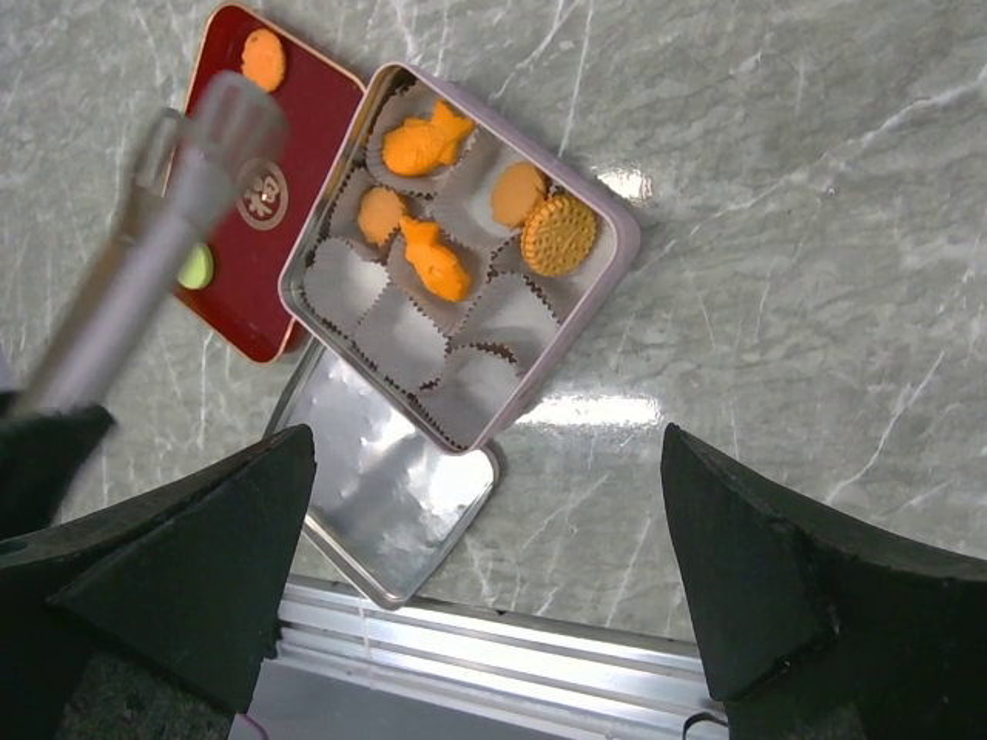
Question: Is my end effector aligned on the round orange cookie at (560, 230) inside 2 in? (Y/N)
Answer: N.

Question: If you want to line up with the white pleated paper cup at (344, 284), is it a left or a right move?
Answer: Pretty sure it's left.

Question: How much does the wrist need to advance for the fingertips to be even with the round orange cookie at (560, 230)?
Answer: 8.0 in or so.

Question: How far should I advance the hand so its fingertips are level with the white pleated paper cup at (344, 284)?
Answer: The white pleated paper cup at (344, 284) is 9.5 in ahead.

